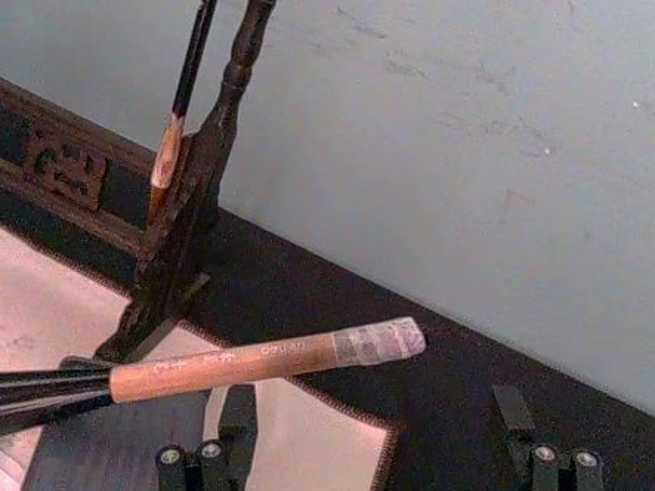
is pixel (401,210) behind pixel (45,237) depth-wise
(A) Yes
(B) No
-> (A)
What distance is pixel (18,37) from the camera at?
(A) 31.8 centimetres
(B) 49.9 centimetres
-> (B)
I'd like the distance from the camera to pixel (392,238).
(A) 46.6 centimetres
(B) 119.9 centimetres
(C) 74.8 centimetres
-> (A)
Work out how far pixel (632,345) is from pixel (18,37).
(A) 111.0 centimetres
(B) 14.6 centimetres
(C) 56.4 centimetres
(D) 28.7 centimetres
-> (C)
